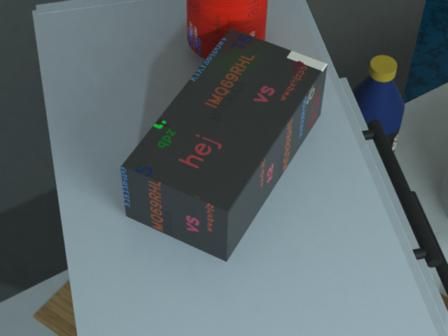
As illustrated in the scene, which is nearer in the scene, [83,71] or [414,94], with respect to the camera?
[83,71]

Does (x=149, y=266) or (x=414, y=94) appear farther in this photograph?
(x=414, y=94)

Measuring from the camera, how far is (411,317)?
0.558 m

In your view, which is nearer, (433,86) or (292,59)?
(292,59)

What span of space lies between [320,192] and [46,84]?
220mm

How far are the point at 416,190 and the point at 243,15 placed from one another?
1.942 ft

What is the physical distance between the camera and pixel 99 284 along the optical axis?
0.570m

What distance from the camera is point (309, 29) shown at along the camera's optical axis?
722mm

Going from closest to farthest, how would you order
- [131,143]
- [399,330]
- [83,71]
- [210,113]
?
[399,330], [210,113], [131,143], [83,71]

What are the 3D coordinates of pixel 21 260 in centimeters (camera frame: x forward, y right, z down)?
(148.3, -32.8, 14.9)

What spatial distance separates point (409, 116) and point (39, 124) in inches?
20.28

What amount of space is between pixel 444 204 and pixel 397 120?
157 mm

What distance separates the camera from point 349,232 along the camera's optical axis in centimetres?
59.8

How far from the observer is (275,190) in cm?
61.9

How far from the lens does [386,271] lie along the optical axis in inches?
22.81

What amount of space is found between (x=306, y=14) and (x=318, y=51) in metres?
0.059

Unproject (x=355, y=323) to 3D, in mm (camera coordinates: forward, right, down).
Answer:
(555, 79, 94)

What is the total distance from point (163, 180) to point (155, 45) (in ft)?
0.600

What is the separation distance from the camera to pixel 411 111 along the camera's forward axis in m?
1.268

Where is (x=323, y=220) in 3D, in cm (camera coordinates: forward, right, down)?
(60.4, 6.5, 3.4)

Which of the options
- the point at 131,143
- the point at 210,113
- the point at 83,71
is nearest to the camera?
the point at 210,113

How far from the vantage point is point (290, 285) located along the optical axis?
571 millimetres

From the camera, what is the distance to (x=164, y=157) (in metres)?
0.568
